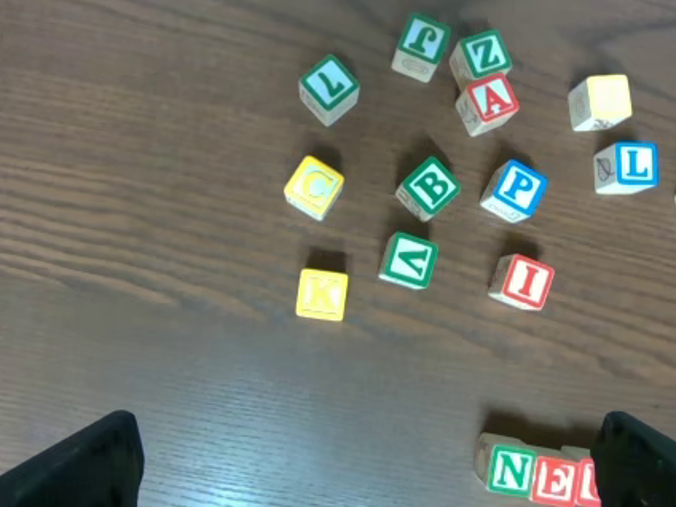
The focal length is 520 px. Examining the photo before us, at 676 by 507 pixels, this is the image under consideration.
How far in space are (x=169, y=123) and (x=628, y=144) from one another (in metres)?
0.321

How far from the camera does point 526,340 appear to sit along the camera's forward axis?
364 millimetres

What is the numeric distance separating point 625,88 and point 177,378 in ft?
1.210

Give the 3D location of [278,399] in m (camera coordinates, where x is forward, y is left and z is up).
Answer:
(0.354, 0.040, -0.099)

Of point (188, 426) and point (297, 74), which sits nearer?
point (188, 426)

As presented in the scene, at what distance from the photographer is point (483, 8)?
38.7cm

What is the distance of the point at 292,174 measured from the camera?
36.9 cm

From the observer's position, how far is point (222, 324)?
358 mm

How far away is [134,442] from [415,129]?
320mm

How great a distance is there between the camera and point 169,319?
14.04 inches

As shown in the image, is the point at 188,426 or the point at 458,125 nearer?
the point at 188,426

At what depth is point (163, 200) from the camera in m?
0.364

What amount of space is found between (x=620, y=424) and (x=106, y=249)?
0.345m

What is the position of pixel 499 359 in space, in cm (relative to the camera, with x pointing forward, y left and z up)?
(36.2, -11.5, -7.5)

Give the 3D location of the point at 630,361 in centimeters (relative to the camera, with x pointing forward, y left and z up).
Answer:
(36.5, -21.4, -7.9)

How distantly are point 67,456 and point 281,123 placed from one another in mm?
321

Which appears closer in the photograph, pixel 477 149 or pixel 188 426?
pixel 188 426

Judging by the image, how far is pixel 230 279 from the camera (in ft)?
1.183

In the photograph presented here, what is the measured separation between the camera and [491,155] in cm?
37.6

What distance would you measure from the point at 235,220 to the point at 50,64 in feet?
0.557

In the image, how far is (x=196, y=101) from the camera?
1.220ft
